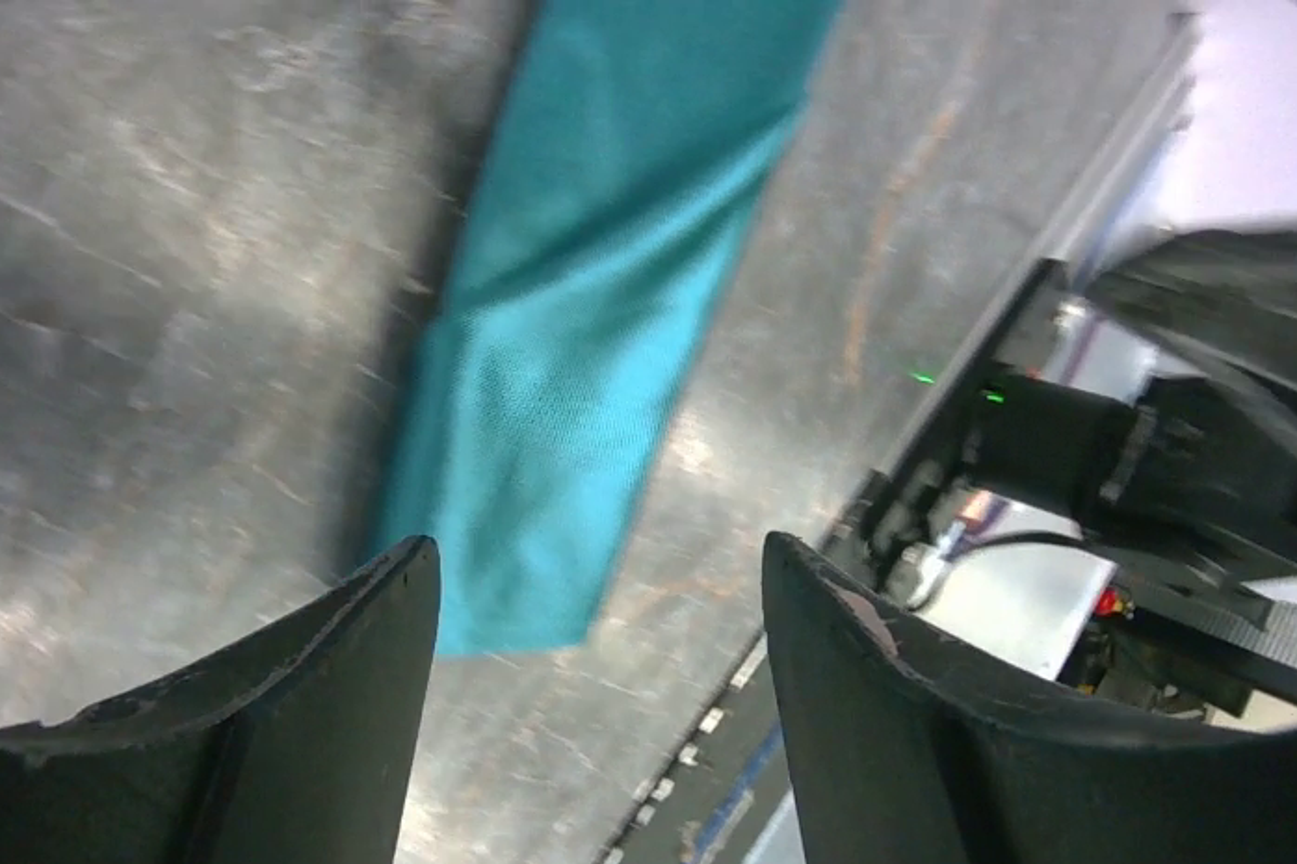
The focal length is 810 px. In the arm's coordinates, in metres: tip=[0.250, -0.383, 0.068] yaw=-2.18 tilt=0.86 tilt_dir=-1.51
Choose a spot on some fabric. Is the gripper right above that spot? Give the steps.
Fabric: pixel (651, 106)
Spot straight below the gripper: (449, 469)
Offset right in the image ≈ 0.064 m
Offset up in the image ≈ 0.076 m
Image right, in the arm's axes = (cos(yaw), sin(yaw)) = (cos(-2.18), sin(-2.18)) = (-0.572, -0.820)
Image up, in the arm's axes = (-sin(yaw), cos(yaw)) = (0.820, -0.572)
Move = offset right × image right + offset up × image up = 0.064 × (-0.572, -0.820) + 0.076 × (0.820, -0.572) = (0.026, -0.096) m
Goal = tip + move = (0.250, -0.383) + (0.026, -0.096) = (0.276, -0.479) m
Distance to move = √(0.026² + (-0.096)²) = 0.099 m
Lined up (within 0.02 m)? 0.099 ≥ 0.02, so no
